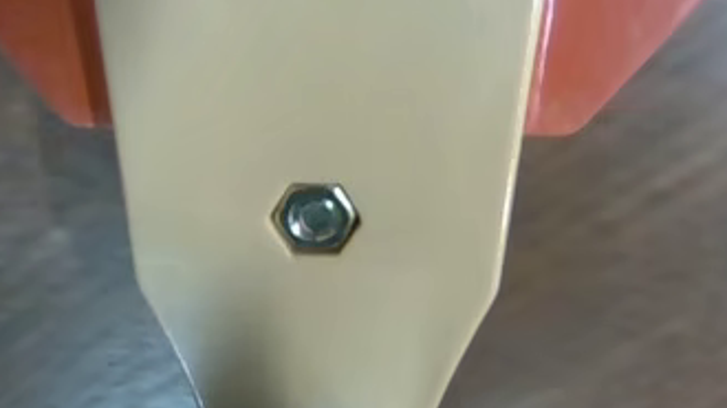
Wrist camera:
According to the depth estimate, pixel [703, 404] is 96 millimetres from the camera.
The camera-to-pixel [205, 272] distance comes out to 66 millimetres.
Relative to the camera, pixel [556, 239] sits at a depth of 84 millimetres.
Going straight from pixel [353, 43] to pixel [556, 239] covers 39 millimetres.
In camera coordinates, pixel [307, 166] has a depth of 61 millimetres.
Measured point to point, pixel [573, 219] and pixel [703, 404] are 35 millimetres apart.
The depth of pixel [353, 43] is 57 millimetres.
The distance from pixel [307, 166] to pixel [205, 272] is 14 millimetres.
